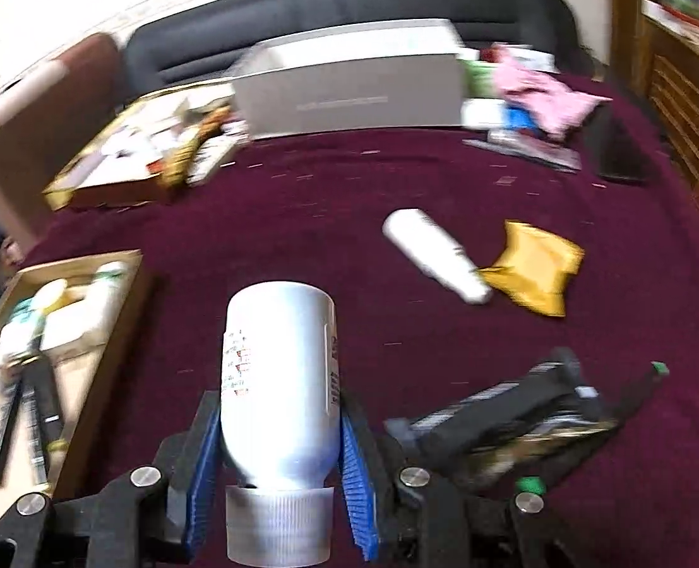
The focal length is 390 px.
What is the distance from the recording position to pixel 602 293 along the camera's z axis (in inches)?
10.83

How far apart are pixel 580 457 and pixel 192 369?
0.937ft

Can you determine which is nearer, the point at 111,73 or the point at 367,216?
the point at 367,216

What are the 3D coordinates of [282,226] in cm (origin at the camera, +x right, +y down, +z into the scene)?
(-6.4, -5.6, 37.1)

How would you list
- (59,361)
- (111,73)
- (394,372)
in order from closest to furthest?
(394,372), (59,361), (111,73)

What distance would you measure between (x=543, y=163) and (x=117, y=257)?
1.504 ft

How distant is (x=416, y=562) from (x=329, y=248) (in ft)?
0.984

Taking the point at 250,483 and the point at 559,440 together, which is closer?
the point at 250,483

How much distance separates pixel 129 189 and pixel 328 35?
0.373 m

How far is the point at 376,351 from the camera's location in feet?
0.895

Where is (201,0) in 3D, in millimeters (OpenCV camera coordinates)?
(-566, -1257, 1282)

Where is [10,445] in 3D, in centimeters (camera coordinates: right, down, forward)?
(-30.8, 15.0, 23.5)

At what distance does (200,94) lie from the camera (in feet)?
1.901

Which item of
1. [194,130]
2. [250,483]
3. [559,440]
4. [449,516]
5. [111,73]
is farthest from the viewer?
[111,73]

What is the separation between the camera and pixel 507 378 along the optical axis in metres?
0.246

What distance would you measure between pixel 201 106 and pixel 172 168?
213 mm

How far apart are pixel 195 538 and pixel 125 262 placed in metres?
0.331

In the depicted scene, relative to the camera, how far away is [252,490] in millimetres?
86

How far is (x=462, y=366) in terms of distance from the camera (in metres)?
0.256

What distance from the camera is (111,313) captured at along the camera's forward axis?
0.303m

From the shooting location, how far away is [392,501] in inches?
2.93

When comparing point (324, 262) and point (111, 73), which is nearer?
point (324, 262)

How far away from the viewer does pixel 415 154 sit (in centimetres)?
41.6
